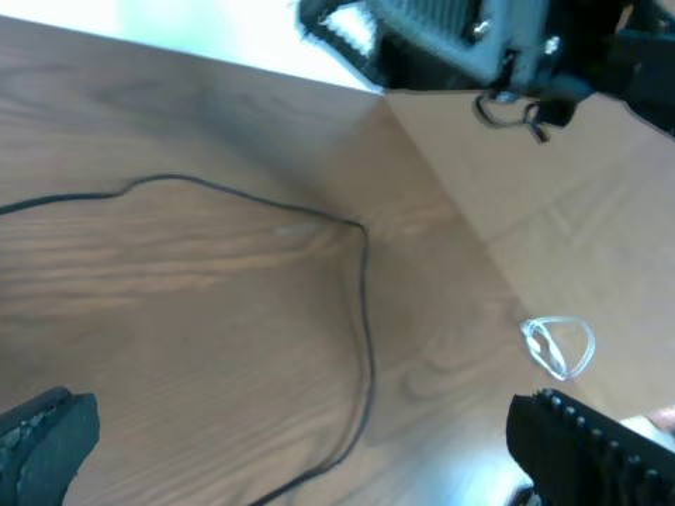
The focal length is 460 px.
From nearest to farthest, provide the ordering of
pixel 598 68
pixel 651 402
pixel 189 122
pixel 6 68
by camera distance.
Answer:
pixel 598 68 → pixel 6 68 → pixel 189 122 → pixel 651 402

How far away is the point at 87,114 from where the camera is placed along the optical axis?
1.523 feet

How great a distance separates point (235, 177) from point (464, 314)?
1.435 ft

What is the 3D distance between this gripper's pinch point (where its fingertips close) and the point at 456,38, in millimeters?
204

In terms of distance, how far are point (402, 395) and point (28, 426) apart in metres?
0.524

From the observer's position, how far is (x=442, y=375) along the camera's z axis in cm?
63.5

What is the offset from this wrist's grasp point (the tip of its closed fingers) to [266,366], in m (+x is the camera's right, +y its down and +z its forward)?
(-0.063, 0.078, 0.353)

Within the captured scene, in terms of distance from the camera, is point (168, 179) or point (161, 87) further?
point (161, 87)

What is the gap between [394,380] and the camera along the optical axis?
1.846ft

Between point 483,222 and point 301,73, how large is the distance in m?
0.473

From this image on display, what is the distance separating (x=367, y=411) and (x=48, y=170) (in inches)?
15.86

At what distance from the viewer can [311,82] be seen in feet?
2.818

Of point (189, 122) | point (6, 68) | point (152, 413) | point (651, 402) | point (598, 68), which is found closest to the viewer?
point (598, 68)

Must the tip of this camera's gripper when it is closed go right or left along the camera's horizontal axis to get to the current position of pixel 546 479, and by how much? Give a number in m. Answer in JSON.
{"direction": "right", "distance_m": 0.046}

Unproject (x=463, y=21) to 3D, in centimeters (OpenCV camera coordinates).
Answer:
(6.2, -11.4, 23.0)

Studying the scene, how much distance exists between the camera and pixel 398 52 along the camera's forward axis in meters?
0.298

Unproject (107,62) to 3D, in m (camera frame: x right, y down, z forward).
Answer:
(-0.275, -0.228, 0.525)

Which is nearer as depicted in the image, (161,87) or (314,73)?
(161,87)

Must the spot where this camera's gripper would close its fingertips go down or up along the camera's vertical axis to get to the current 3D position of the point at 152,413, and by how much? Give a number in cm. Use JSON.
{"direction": "down", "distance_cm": 9.3}

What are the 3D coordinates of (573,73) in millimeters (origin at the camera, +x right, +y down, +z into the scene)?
(149, -114, 298)

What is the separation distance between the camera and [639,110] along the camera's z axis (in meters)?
0.283

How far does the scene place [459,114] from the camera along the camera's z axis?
3.155 feet

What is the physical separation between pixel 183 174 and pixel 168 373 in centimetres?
23.6

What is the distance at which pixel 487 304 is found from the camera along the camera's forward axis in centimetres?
84.2

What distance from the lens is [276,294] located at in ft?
1.669

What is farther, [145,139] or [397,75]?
[145,139]

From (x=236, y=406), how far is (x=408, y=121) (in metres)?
0.797
